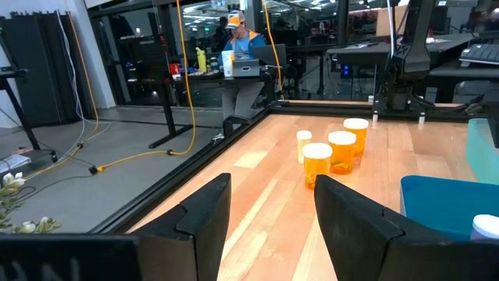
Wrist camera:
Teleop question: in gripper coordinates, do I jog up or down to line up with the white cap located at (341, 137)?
Down.

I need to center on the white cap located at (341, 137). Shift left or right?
Right.

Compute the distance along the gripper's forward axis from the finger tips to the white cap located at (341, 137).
About 31.0 cm.

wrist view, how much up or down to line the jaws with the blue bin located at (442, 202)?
Down by 11.0 cm.

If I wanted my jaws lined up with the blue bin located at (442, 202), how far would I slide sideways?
Right by 21.3 cm.

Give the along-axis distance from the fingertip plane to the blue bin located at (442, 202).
About 15.6 cm.

